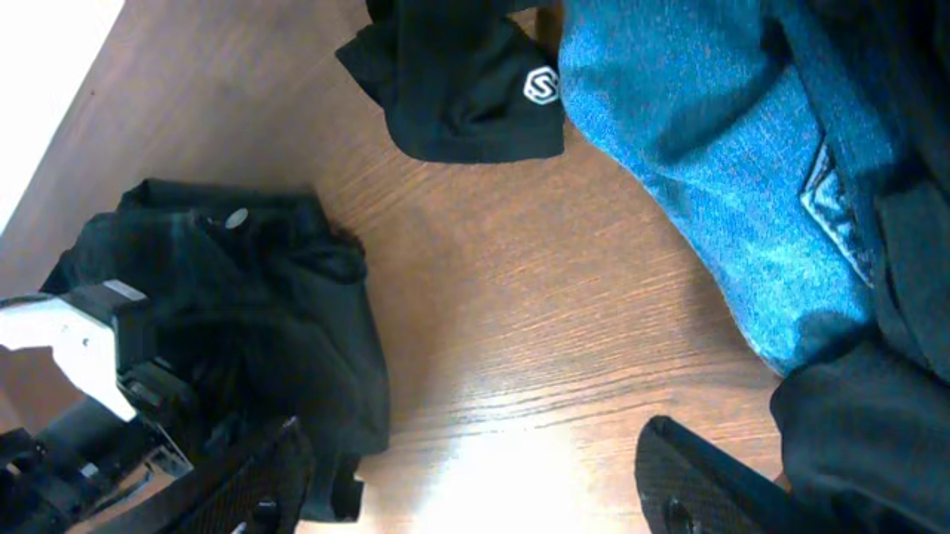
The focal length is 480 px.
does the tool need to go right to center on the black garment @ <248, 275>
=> no
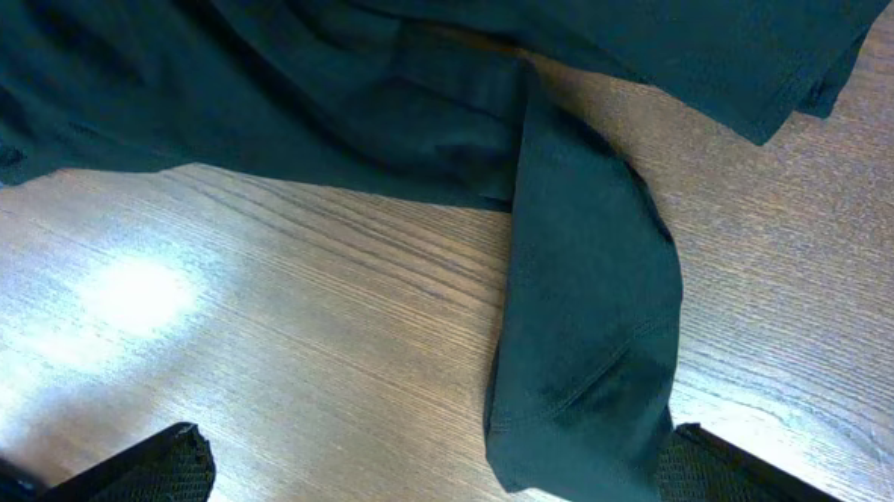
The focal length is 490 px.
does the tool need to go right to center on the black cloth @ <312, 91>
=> no
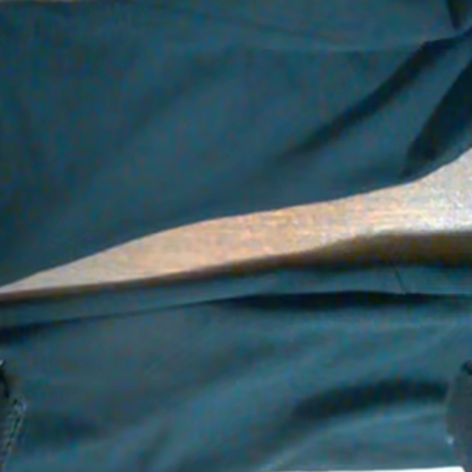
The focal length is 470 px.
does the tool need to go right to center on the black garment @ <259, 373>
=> yes
